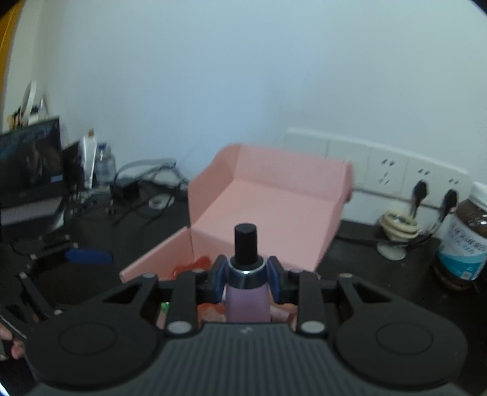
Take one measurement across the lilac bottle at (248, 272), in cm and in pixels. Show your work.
Real size ≈ 2.3 cm
Opposite edges: (227, 273), (266, 272)
Size in pixels = √((266 − 227)² + (273 − 272)²) = 39 px
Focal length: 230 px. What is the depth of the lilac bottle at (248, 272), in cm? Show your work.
Depth = focal length × real size ÷ size in pixels = 230 × 2.3 ÷ 39 = 13.6 cm
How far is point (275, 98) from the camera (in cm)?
40.2
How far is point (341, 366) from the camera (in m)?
0.037
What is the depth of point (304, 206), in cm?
28.0
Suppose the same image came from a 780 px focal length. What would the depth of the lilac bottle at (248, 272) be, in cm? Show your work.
Depth = focal length × real size ÷ size in pixels = 780 × 2.3 ÷ 39 = 46.0 cm
